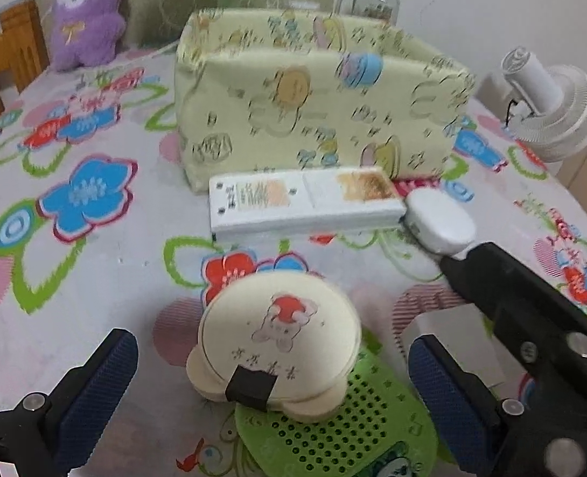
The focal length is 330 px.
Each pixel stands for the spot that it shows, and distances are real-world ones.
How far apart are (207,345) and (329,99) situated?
146 millimetres

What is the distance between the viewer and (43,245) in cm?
17.6

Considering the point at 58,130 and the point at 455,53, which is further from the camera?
the point at 455,53

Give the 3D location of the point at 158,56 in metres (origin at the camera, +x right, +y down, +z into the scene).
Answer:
(-0.201, -0.278, 0.418)

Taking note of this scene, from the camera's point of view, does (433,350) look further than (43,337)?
No

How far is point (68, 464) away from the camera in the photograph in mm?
52

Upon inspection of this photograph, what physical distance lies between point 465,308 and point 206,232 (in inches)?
6.06

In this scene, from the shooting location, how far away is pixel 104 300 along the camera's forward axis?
158mm

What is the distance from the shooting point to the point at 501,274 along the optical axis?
0.247ft

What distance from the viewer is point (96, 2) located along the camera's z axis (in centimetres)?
33.9

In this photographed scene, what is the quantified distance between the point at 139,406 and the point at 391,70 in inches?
8.72

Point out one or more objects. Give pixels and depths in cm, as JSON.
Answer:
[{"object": "cream bear-shaped case", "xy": [279, 342], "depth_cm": 13.9}, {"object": "green perforated speaker", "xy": [349, 449], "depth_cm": 11.6}]

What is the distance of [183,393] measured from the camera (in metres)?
0.13

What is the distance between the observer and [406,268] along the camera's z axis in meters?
0.19

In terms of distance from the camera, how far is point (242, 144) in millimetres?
193

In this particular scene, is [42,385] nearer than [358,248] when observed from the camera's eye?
Yes

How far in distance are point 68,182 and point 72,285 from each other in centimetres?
10.6

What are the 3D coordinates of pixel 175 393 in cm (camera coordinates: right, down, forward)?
(-5.3, 7.1, 13.3)
